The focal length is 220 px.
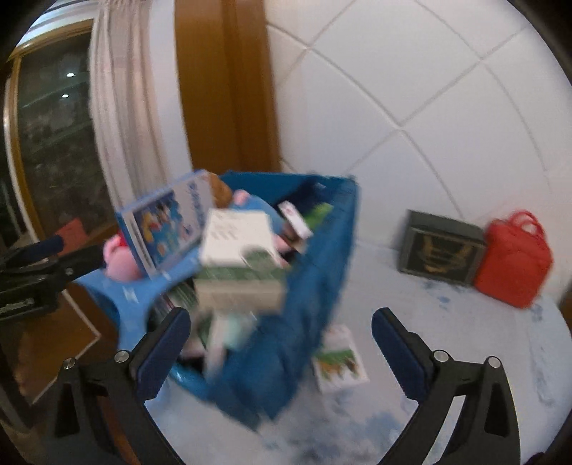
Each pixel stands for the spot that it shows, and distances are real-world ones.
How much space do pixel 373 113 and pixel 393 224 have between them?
1.249ft

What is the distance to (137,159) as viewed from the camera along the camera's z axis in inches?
45.97

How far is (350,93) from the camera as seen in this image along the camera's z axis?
21.61 inches

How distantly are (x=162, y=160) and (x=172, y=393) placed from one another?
1417 millimetres

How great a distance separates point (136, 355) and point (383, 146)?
734 millimetres

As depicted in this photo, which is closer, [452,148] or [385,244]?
[452,148]

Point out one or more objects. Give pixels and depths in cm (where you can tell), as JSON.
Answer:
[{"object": "gold emblem", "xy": [442, 247], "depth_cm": 50.1}, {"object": "red bag", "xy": [513, 265]}, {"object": "tiled wall", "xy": [429, 89], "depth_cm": 41.2}, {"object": "blue picture book", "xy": [168, 222]}]

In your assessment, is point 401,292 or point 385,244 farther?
point 385,244

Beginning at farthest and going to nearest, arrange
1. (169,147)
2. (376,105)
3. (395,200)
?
1. (169,147)
2. (395,200)
3. (376,105)

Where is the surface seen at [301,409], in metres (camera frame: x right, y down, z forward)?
(0.039, 0.340, 0.349)

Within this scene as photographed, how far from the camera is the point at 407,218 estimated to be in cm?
66.1

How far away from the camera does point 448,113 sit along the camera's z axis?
0.419 meters

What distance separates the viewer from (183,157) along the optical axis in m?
1.158

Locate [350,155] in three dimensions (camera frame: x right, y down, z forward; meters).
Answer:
(0.227, -0.287, 0.666)

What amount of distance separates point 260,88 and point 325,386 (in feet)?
2.762

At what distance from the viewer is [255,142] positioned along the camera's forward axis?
69.9 centimetres

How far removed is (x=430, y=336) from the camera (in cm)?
43.9

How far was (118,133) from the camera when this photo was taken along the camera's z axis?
0.899 meters
